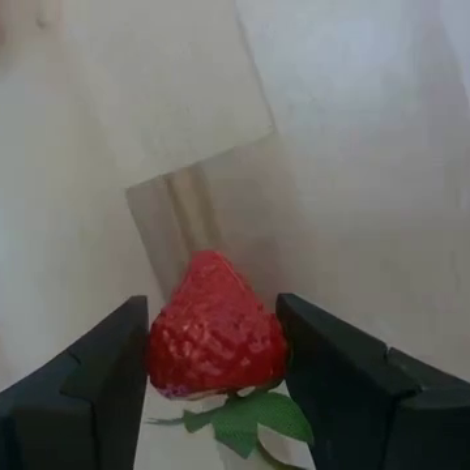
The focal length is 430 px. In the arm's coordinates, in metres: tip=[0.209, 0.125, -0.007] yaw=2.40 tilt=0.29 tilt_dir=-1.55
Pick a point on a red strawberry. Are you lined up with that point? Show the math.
Red strawberry: at (216, 344)
Spot straight below the gripper: (214, 309)
Offset right in the picture ≈ 0.002 m
Offset up in the picture ≈ -0.002 m
Picture right, in the arm's axes = (cos(yaw), sin(yaw)) = (cos(2.40), sin(2.40)) = (-0.737, 0.675)
Picture up, in the arm's axes = (-sin(yaw), cos(yaw)) = (-0.675, -0.737)
Move = offset right · picture right + offset up · picture up = 0.002 · (-0.737, 0.675) + (-0.002) · (-0.675, -0.737) = (0.000, 0.003) m
Target = tip + move = (0.209, 0.125) + (0.000, 0.003) = (0.209, 0.128) m
Length of the move = √(0.000² + 0.003²) = 0.003 m
Lined up (within 0.02 m)? 0.003 < 0.02, so yes
